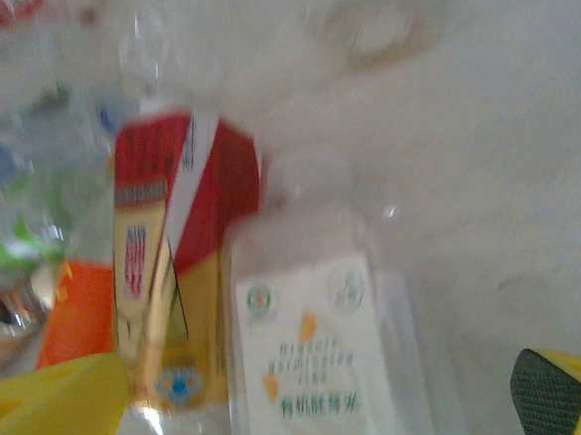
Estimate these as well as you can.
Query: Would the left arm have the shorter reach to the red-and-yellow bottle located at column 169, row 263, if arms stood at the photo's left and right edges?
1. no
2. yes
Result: 2
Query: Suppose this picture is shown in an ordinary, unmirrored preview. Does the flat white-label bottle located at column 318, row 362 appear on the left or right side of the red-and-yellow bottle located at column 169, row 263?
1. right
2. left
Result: 1
